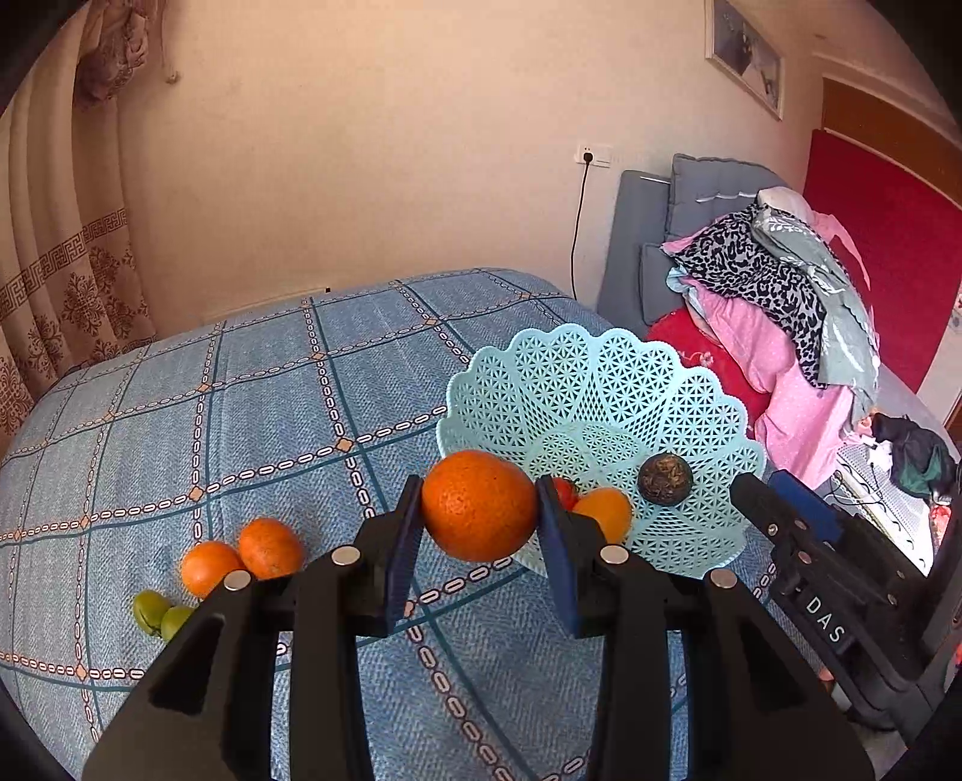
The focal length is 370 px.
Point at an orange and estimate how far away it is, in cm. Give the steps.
Location: (479, 503)
Opposite edges: (422, 506), (537, 506)
Apparent size = 537 - 422 = 115 px
Actual size ≈ 3.4 cm
Distance = focal length * actual size / apparent size = 370 * 3.4 / 115 = 10.9 cm
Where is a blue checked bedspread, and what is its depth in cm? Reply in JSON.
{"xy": [302, 413], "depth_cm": 28.6}
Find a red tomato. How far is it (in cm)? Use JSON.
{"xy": [569, 492], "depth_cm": 21.6}
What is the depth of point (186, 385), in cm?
30.1
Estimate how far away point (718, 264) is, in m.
1.141
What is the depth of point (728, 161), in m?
1.153
